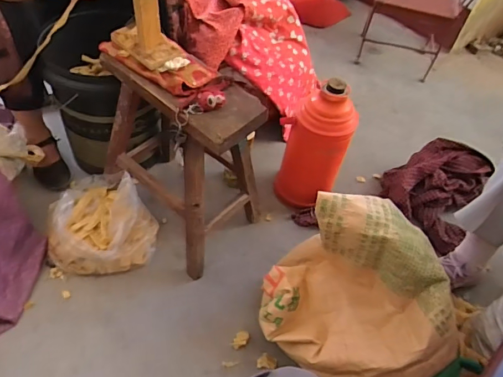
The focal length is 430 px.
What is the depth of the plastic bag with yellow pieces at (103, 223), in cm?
106.3
